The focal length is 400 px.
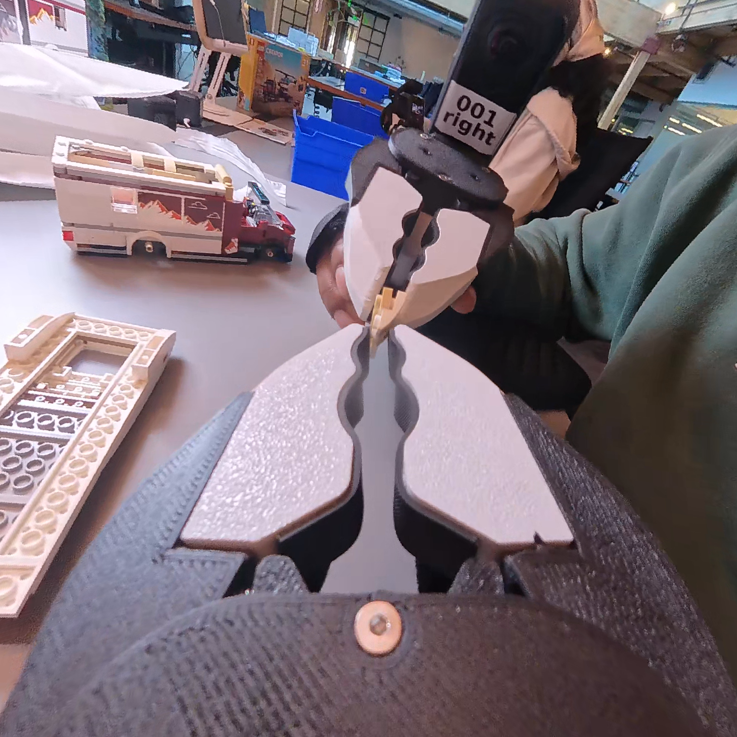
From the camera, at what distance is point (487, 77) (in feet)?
0.630

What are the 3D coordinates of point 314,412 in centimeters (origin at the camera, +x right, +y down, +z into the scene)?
(-1.2, 1.0, 9.0)

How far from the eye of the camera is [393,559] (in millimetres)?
196

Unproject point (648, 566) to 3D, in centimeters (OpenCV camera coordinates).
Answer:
(4.3, 3.0, 6.0)

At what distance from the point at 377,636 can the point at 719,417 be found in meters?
0.227

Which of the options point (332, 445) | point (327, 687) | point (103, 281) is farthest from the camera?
point (103, 281)

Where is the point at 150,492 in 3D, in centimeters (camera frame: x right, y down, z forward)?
(-3.9, 2.2, 7.3)

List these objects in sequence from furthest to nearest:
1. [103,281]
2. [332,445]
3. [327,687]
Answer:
[103,281]
[332,445]
[327,687]

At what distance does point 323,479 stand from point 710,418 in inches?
8.77

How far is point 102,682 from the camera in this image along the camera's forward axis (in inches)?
1.85

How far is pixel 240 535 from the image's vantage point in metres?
0.066

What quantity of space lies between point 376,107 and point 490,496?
9.147 feet

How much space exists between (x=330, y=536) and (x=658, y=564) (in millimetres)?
53

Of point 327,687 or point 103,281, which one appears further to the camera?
point 103,281

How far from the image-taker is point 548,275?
36.4 cm

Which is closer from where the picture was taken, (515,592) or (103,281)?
(515,592)

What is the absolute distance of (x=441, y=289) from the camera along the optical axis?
0.532 feet

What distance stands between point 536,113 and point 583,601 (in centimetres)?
110.8

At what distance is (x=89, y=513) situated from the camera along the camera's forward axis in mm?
173

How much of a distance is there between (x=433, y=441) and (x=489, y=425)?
14mm

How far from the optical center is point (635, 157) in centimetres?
99.1

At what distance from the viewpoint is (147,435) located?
0.687ft
